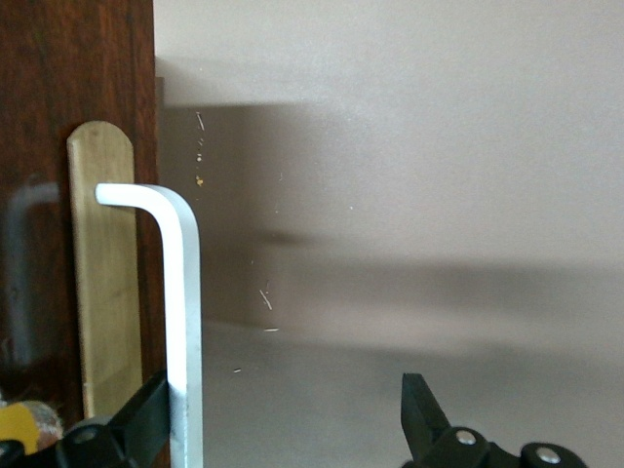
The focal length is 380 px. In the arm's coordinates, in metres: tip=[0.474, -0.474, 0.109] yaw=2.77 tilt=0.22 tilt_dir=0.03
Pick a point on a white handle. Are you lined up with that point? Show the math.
White handle: at (161, 202)
Spot straight below the gripper: (333, 296)
Gap right in the image ≈ -0.034 m
Gap up in the image ≈ 0.080 m
Image right, in the arm's axes = (cos(yaw), sin(yaw)) = (cos(2.77), sin(2.77)) = (-0.932, 0.363)
Image up, in the arm's axes = (-sin(yaw), cos(yaw)) = (-0.363, -0.932)
Move = gap right · image right + gap up · image up = -0.034 · (-0.932, 0.363) + 0.080 · (-0.363, -0.932) = (0.003, -0.087) m
Goal = tip + move = (0.474, -0.474) + (0.003, -0.087) = (0.477, -0.561) m
Length of the move = √(0.003² + (-0.087)²) = 0.087 m
Lined up (within 0.02 m)? 0.087 ≥ 0.02, so no
